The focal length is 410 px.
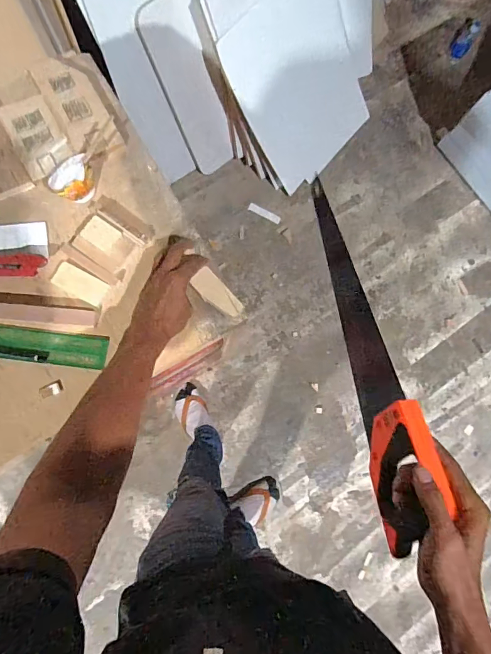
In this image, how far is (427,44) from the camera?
1514 mm

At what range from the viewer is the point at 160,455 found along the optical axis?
4.401 ft

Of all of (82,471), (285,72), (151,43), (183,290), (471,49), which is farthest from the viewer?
(471,49)

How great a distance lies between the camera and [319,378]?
4.549ft

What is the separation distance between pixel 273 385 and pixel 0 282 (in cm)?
94.8

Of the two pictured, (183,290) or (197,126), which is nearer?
(183,290)

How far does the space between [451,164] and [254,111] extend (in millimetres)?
777

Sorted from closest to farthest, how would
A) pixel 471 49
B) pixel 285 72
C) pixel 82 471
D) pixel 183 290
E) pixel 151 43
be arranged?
pixel 82 471, pixel 183 290, pixel 151 43, pixel 285 72, pixel 471 49

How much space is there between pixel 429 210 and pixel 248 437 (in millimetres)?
1044

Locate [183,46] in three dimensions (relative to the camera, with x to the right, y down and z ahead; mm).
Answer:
(-175, -795, 1141)

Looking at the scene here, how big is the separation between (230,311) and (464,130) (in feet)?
4.100

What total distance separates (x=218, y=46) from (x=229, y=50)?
1.70 inches

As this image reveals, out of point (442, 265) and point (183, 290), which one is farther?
point (442, 265)

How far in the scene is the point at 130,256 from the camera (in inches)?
24.14

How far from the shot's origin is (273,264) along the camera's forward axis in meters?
1.440

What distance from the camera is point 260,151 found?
4.422ft

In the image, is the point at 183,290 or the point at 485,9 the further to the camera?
the point at 485,9

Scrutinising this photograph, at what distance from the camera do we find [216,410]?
1359mm

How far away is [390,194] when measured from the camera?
1.483 m

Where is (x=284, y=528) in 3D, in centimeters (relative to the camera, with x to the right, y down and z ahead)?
(12.6, 64.5, 132.4)

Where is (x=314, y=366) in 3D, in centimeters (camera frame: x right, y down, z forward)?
(23.5, 13.3, 139.3)

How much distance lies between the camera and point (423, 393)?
141.6 centimetres

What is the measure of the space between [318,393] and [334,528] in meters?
0.430
